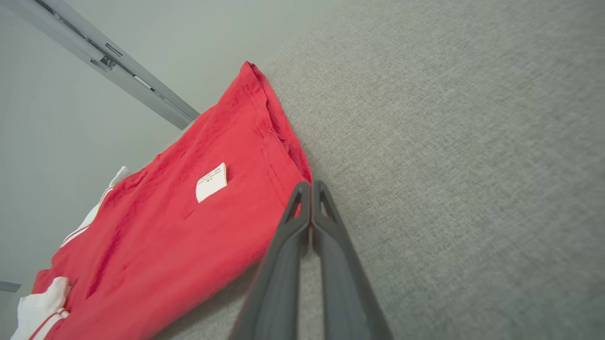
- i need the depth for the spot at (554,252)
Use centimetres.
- Approximately 8.2 centimetres.
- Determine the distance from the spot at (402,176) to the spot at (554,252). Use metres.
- Roughly 0.064 metres in a straight line.
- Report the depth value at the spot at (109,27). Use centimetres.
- Roughly 47.5 centimetres.
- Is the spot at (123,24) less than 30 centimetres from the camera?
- No
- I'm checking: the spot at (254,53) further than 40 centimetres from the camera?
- Yes
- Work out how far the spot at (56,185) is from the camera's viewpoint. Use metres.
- Maybe 0.642 metres.
